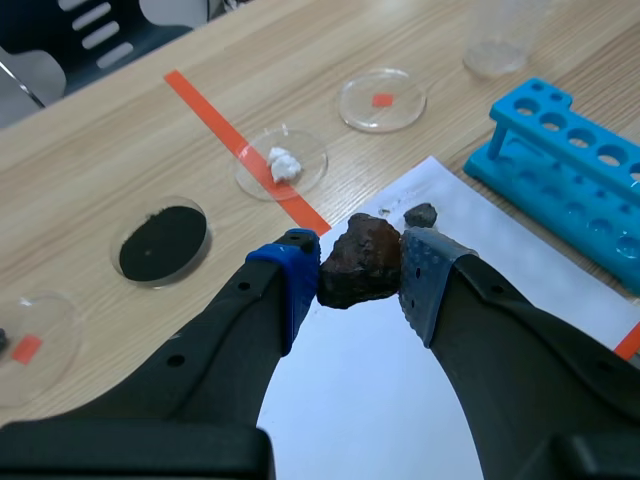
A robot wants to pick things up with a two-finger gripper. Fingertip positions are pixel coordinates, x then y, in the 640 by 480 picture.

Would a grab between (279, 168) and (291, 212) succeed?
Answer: No

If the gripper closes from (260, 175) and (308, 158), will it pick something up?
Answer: Yes

